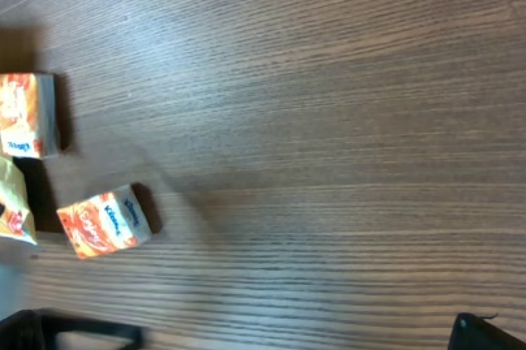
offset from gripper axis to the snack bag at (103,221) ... left: 4.8 inches, down: 4.4 inches
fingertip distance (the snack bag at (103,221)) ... 11.4 inches
